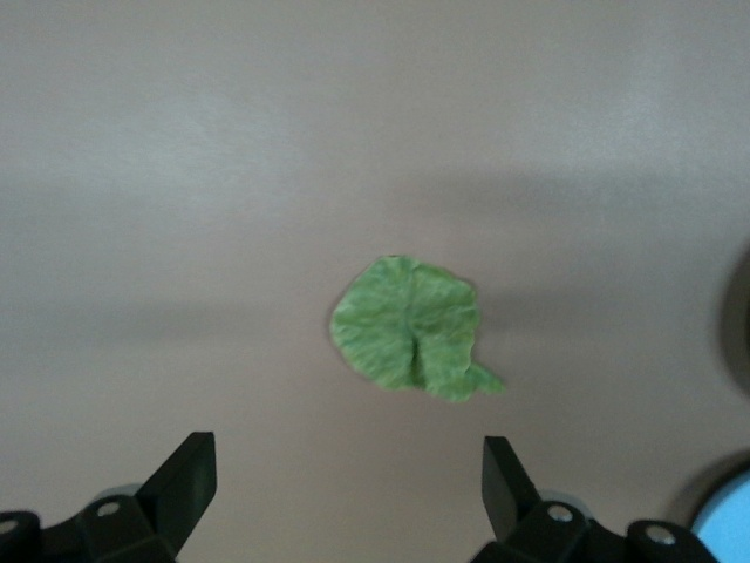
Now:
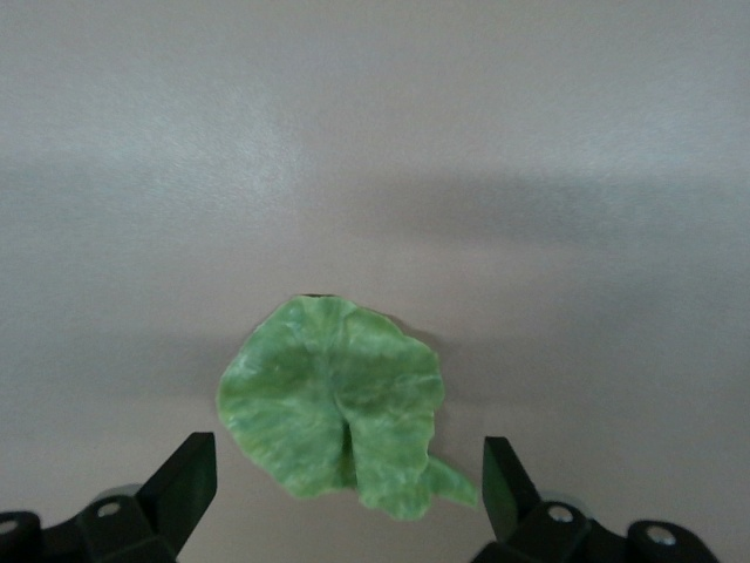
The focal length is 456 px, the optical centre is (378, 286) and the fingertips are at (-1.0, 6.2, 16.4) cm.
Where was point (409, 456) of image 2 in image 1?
[457, 360]
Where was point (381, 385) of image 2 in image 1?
[438, 313]
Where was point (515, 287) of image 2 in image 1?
[524, 247]
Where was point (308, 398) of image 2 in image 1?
[390, 324]
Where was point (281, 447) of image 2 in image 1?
[373, 358]
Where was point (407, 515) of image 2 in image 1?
[457, 400]
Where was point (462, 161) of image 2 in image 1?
[484, 163]
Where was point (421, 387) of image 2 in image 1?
[464, 314]
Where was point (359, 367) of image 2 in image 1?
[423, 302]
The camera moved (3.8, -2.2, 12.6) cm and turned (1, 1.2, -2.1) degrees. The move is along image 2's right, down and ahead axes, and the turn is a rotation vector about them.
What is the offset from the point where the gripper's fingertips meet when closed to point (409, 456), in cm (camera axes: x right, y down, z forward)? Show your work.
Same point in image 1: (457, 360)
Lens distortion: small
Without the rotation = (457, 360) rotated by (-1, -1.2, 2.1) degrees = (445, 371)
Shift in y = 371 - 456 = -85 px
Pixels from centre = 371 - 286 = 85 px
Depth = (focal length × move down - pixels from centre × move ahead) / shift = (456 × (-2.2) - 85 × 12.6) / (-85) = (-1003.2 - 1071) / (-85) = -2074.2 / (-85) = 24.4 cm
Right of the camera = (x - centre x) × depth / focal length = (409 - 378) × 24.4 / 456 = 1.7 cm
Down from the camera = (y - centre y) × depth / focal length = (456 - 286) × 24.4 / 456 = 9.1 cm
From the fingertips = (right, down, depth) - fingertips = (1.7, 9.1, 24.4) - (-1.0, 6.2, 16.4) = (2.7, 2.9, 8.0) cm
Would closing now pinch that exact spot? no
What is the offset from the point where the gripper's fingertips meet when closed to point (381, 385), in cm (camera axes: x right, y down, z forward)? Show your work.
Same point in image 1: (438, 313)
Lens distortion: small
Without the rotation = (438, 313) rotated by (-1, -1.2, 2.1) degrees = (427, 323)
Shift in y = 323 - 385 = -62 px
Pixels from centre = 323 - 286 = 37 px
Depth = (focal length × move down - pixels from centre × move ahead) / shift = (456 × (-2.2) - 37 × 12.6) / (-62) = (-1003.2 - 466.2) / (-62) = -1469.4 / (-62) = 23.7 cm
Right of the camera = (x - centre x) × depth / focal length = (381 - 378) × 23.7 / 456 = 0.2 cm
Down from the camera = (y - centre y) × depth / focal length = (385 - 286) × 23.7 / 456 = 5.1 cm
From the fingertips = (right, down, depth) - fingertips = (0.2, 5.1, 23.7) - (-1.0, 6.2, 16.4) = (1.2, -1.1, 7.3) cm
Would closing now pinch that exact spot? no
